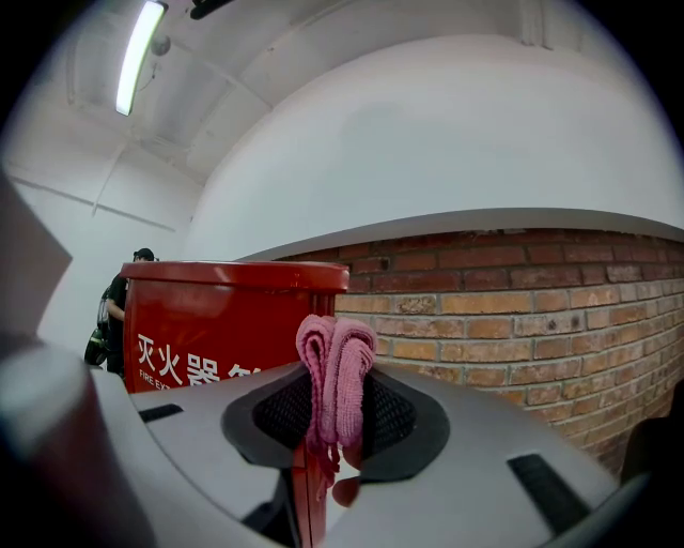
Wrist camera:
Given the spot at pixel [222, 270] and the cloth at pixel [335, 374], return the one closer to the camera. The cloth at pixel [335, 374], by the look of it.
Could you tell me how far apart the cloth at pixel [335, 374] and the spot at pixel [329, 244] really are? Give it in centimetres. Close to 43.6cm.
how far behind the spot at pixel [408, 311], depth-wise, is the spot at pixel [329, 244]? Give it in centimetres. About 8.4cm.
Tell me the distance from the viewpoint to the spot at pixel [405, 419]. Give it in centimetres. 5.4cm or so.
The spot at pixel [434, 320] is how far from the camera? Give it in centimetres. Depth: 36.3cm.
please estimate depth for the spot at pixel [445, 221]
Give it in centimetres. Roughly 29.6cm from the viewpoint.
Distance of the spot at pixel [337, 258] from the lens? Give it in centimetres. I'd estimate 54.8cm.
